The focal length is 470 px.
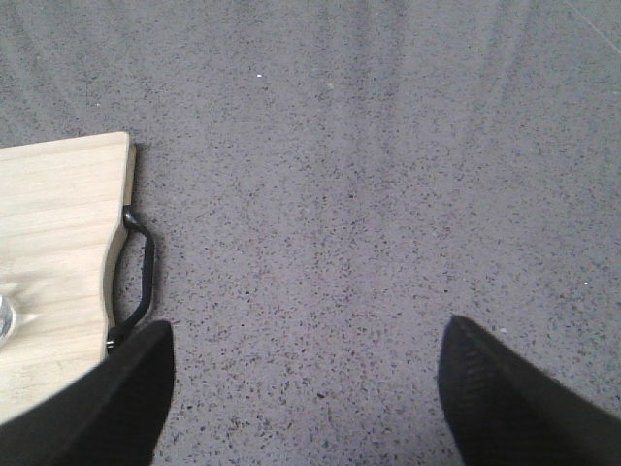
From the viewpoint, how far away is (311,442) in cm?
25.0

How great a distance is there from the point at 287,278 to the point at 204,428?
102 mm

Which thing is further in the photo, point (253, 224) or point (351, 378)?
point (253, 224)

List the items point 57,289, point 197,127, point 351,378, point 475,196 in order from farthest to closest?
1. point 197,127
2. point 475,196
3. point 57,289
4. point 351,378

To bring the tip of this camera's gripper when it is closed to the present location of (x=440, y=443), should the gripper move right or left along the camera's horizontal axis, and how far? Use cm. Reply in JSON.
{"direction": "right", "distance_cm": 6.4}

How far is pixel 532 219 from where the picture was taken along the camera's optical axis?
1.101 ft

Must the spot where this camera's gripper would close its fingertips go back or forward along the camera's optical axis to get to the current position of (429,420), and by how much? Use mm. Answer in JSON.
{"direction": "forward", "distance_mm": 137}

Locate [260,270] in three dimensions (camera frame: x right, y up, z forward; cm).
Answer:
(-3.6, -3.2, 31.9)

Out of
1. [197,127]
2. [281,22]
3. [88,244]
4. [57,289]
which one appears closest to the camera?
[57,289]

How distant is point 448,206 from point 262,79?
0.225m

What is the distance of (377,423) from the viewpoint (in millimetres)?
254

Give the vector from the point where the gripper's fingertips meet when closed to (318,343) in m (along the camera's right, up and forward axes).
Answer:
(0.002, -0.040, 0.167)

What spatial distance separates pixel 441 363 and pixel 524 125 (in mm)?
337

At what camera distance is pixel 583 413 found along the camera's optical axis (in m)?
0.076

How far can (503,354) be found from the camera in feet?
0.313

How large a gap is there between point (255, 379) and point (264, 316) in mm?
39

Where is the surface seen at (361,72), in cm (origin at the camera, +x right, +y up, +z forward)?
(4.5, 14.5, 45.9)

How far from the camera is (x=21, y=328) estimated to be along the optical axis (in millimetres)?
279

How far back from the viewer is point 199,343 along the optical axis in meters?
0.288

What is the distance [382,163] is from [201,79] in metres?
0.207

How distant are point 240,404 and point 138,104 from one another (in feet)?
0.986

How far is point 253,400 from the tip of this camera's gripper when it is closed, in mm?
165

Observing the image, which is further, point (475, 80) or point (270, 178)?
point (475, 80)

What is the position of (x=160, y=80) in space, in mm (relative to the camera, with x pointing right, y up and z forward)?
(-150, 139, 465)

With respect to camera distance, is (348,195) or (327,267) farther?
(348,195)

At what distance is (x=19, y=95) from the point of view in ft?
1.506

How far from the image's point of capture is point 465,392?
4.04 inches
